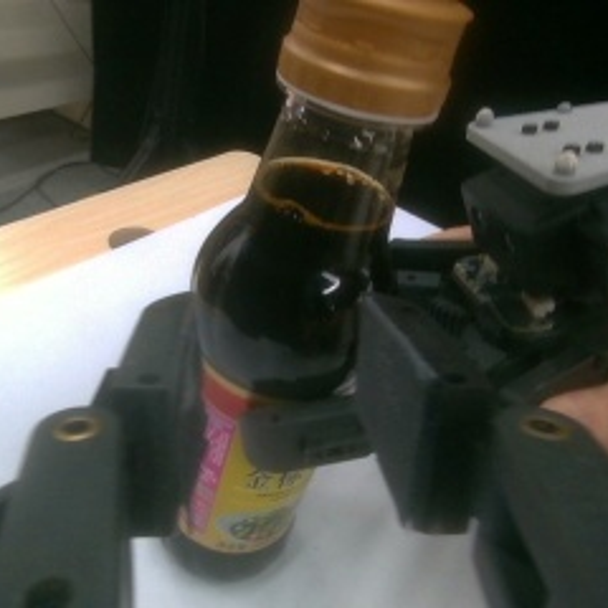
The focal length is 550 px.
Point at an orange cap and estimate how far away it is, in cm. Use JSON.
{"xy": [368, 49], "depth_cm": 11.6}
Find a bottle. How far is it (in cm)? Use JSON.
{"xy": [290, 257], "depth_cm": 15.0}
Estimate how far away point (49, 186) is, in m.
1.82
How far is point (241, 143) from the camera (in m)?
1.42
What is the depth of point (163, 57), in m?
1.41
